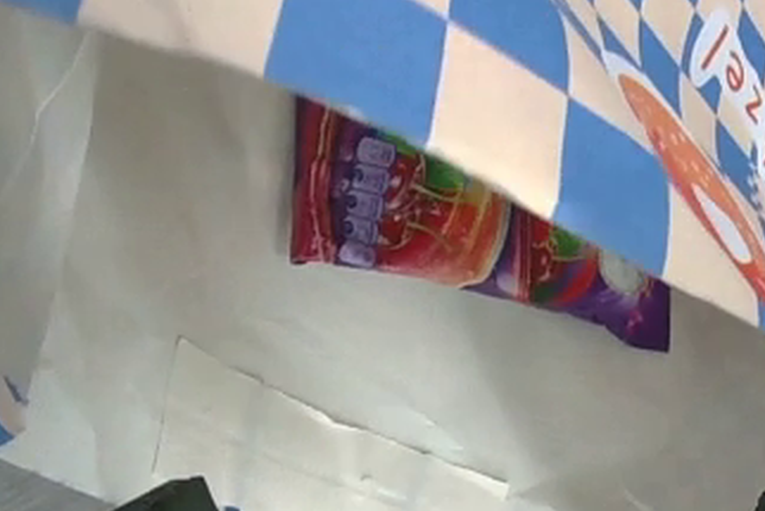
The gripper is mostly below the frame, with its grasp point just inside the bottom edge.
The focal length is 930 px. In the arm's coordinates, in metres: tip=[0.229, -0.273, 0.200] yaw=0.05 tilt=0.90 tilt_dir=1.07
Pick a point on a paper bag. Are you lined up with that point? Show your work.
Paper bag: at (683, 60)
Where the gripper would land, going straight down: (172, 373)
Gap right in the image ≈ 0.017 m
Gap up in the image ≈ 0.066 m
Image right, in the arm's axes = (cos(yaw), sin(yaw)) = (cos(0.05), sin(0.05)) = (0.999, 0.050)
Image up, in the arm's axes = (-sin(yaw), cos(yaw)) = (-0.050, 0.999)
Move = gap right * image right + gap up * image up = 0.017 * (0.999, 0.050) + 0.066 * (-0.050, 0.999) = (0.014, 0.067) m
Goal = tip + move = (0.229, -0.273) + (0.014, 0.067) = (0.243, -0.206) m
Distance to move = sqrt(0.014^2 + 0.067^2) = 0.068 m
Lined up (within 0.02 m)? 0.068 >= 0.02, so no
